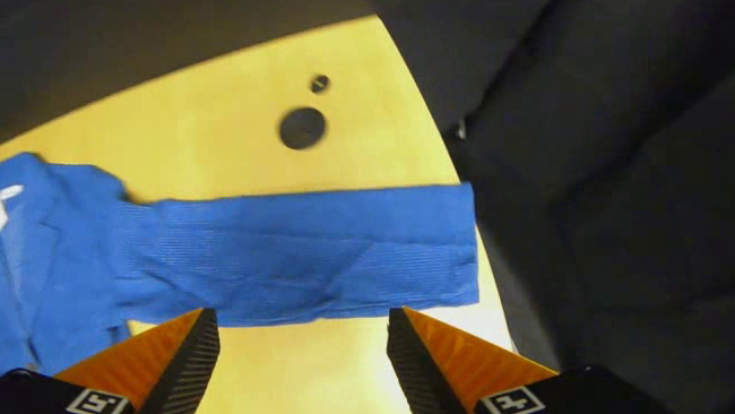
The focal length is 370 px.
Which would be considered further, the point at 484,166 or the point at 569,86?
the point at 484,166

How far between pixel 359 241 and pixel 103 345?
0.299 metres

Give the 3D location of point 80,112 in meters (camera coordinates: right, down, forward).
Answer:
(-0.401, -0.144, 0.377)

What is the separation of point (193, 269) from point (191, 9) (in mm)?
305

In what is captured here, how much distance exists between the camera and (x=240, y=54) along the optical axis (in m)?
0.409

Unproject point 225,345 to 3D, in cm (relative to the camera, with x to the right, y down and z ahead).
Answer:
(-12.7, 15.5, 30.6)

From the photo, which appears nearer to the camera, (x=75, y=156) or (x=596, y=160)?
(x=75, y=156)

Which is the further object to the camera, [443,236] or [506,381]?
[443,236]

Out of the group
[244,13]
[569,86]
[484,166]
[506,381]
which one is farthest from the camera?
[484,166]

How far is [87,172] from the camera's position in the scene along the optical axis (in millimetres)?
334

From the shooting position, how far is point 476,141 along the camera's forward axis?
2.866 ft

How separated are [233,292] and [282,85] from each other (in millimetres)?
273

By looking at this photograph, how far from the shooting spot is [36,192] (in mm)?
338

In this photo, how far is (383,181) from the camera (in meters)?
0.372

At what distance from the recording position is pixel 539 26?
505 millimetres

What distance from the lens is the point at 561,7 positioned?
17.05 inches

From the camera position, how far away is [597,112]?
55.2cm

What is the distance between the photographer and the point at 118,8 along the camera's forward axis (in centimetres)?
22.8

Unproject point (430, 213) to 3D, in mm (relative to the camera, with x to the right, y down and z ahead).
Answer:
(63, 8, 359)

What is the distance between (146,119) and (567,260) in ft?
3.119

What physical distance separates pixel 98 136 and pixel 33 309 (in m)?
0.284

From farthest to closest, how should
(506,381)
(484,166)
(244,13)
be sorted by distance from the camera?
(484,166)
(244,13)
(506,381)

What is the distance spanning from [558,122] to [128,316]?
78.6 cm
